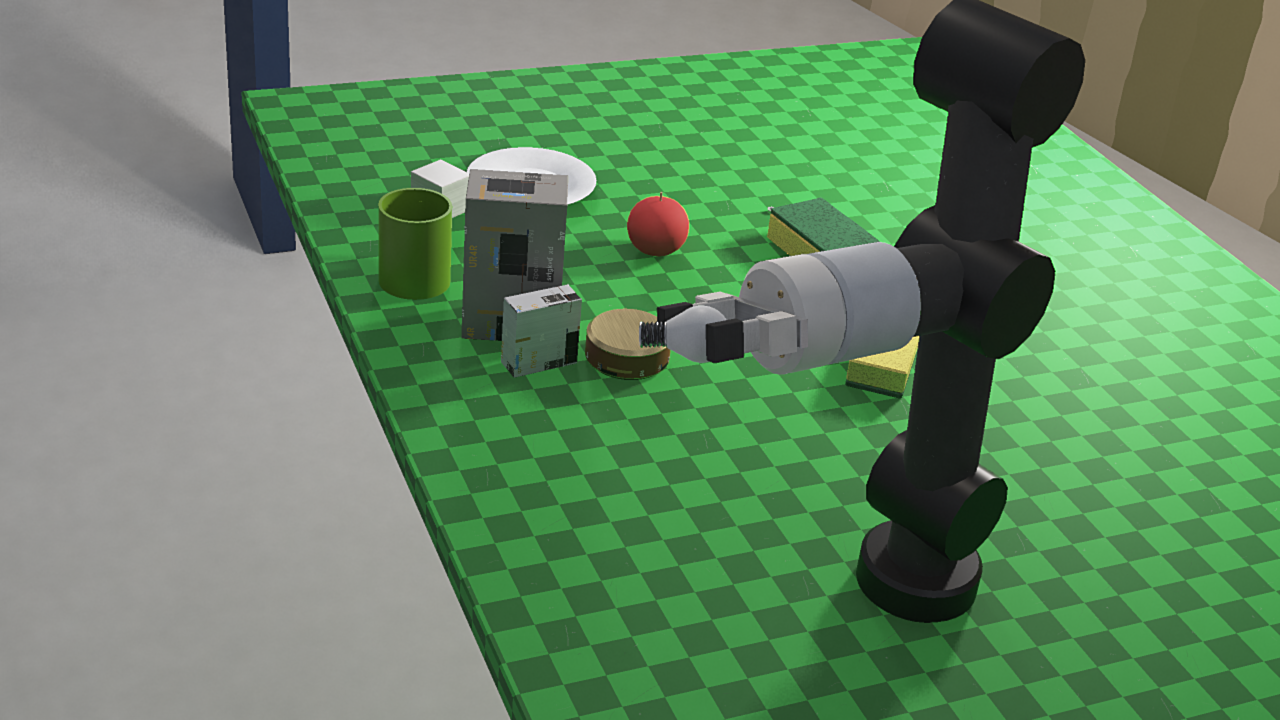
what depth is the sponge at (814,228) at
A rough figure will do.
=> Roughly 186 centimeters.
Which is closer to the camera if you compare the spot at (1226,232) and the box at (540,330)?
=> The box at (540,330).
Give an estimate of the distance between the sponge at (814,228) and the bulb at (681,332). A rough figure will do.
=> Roughly 87 centimeters.
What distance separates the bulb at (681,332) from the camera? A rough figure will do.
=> Roughly 102 centimeters.
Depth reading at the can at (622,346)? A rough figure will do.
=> Roughly 164 centimeters.
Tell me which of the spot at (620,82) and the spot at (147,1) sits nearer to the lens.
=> The spot at (620,82).
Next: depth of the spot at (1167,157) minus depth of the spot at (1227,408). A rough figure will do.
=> Roughly 256 centimeters.
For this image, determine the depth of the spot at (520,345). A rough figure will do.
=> Roughly 162 centimeters.
